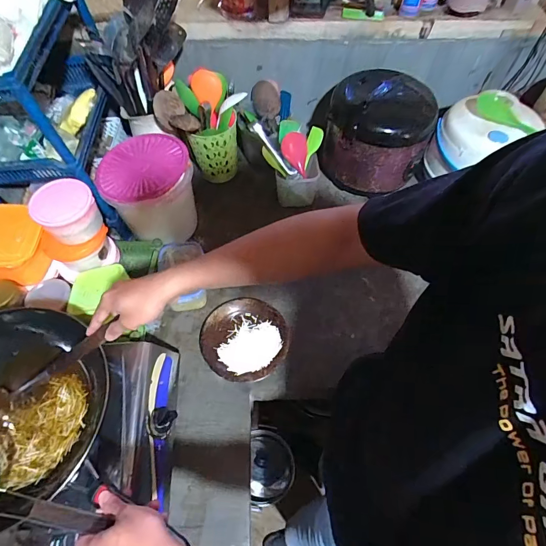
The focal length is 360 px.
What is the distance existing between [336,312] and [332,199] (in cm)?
34.1

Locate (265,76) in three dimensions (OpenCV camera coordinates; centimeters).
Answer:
(-2.0, -53.9, 99.4)

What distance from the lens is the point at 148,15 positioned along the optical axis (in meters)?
0.731

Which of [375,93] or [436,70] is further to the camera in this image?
[436,70]

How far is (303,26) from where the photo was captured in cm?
91.2

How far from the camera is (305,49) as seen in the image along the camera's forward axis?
0.951 meters

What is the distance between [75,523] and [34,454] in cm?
18.0

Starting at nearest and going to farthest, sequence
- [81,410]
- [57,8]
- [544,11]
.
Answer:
[81,410] < [57,8] < [544,11]

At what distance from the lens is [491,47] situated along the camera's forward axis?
969 mm

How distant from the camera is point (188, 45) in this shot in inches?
36.57

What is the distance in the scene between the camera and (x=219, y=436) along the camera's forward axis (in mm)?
718

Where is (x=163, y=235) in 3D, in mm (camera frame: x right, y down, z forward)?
(-272, -94, 900)

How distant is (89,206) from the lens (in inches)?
27.50

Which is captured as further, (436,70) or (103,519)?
(436,70)

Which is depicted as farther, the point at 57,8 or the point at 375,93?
the point at 375,93

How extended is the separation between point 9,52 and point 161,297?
51.7 centimetres

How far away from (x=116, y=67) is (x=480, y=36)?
3.016 feet

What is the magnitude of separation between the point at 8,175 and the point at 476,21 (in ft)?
3.887

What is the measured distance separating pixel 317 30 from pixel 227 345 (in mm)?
816

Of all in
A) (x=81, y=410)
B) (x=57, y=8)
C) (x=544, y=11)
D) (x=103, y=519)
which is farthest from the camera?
(x=544, y=11)

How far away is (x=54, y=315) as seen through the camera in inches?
23.25

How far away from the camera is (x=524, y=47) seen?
3.151 ft

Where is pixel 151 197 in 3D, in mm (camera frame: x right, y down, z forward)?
(-257, -159, 765)
